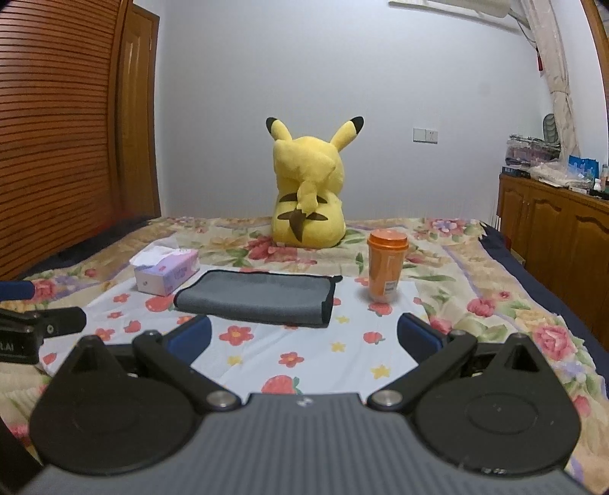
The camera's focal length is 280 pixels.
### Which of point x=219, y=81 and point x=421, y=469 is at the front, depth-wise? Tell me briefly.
Looks like point x=421, y=469.

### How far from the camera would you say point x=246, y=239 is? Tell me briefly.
39.2 inches.

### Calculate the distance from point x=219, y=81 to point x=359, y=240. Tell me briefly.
Roughly 62.8 inches.

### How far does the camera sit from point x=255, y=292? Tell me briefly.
Estimated at 22.3 inches.

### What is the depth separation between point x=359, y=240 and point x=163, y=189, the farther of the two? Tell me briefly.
41.9 inches.

